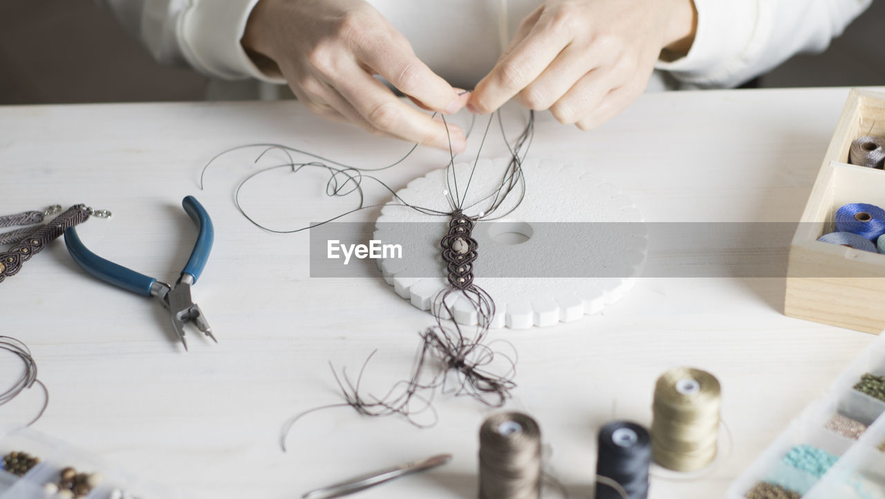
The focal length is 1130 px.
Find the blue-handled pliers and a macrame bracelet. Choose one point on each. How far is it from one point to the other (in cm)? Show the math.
Blue-handled pliers: at (151, 284), depth ~ 62.0 cm
Macrame bracelet: at (459, 251), depth ~ 62.4 cm
Gap across the image ~ 17.1 cm
Depth gap = 62.4 - 62.0 = 0.4 cm
Distance = sqrt(gap across the image**2 + depth gap**2) = sqrt(17.1**2 + 0.4**2) = 17.1 cm
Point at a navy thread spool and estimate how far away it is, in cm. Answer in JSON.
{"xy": [848, 240], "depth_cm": 61.8}
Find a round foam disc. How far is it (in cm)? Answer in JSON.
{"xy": [520, 241], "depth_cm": 67.5}
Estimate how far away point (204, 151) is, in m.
0.760
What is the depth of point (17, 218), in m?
0.686
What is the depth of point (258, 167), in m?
0.741
